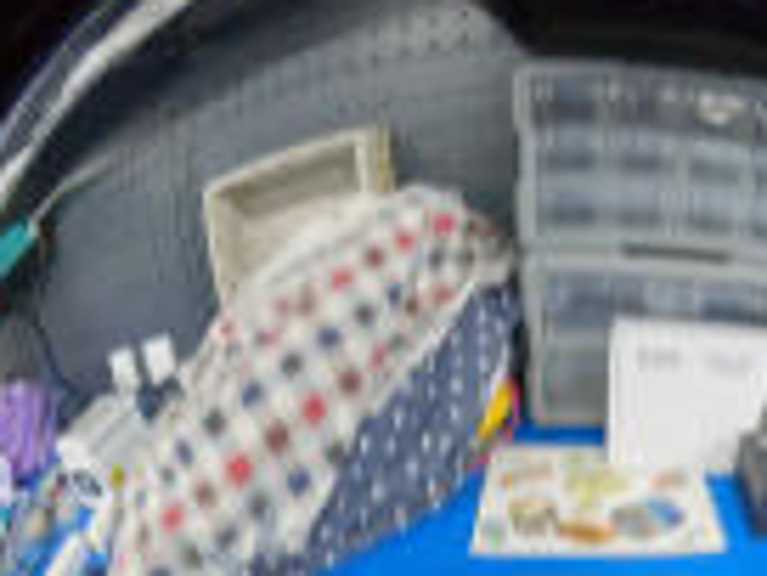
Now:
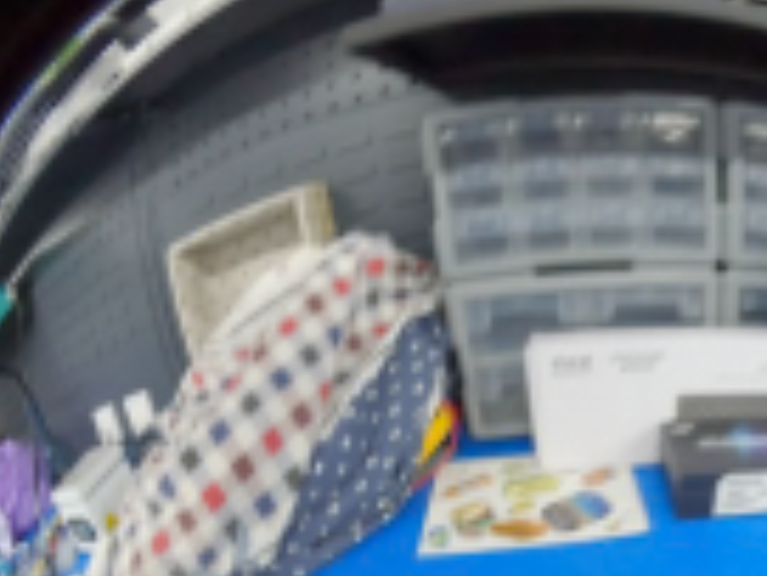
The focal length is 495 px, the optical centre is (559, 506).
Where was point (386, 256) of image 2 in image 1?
[455, 214]
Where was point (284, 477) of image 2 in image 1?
[324, 452]
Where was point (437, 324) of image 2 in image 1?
[506, 295]
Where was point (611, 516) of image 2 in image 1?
[685, 528]
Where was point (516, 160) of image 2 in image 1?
[615, 129]
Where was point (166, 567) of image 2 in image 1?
[177, 545]
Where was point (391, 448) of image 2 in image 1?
[449, 429]
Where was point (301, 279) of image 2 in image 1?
[358, 229]
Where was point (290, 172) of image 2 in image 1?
[349, 115]
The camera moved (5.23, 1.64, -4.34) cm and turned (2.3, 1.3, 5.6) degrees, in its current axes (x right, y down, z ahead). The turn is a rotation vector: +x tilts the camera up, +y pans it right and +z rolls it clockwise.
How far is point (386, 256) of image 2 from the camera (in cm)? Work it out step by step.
In image 1: (455, 214)
Lens distortion: too large to triangulate
Depth ~ 47.5 cm
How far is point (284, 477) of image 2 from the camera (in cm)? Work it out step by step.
In image 1: (324, 452)
Lens distortion: too large to triangulate
Depth ~ 39.1 cm
